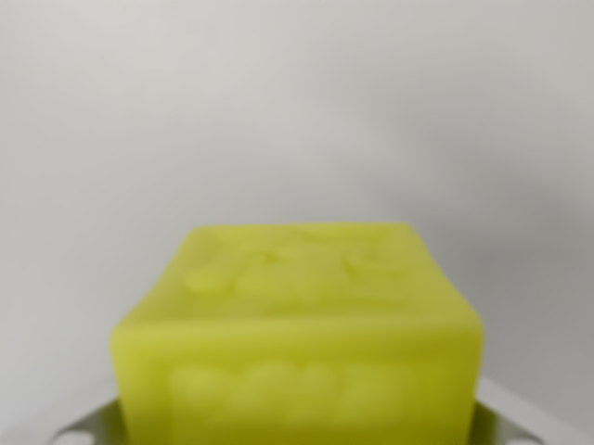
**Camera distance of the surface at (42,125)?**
29 cm.

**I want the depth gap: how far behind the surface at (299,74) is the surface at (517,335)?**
5 cm.

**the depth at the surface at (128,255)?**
32 cm.

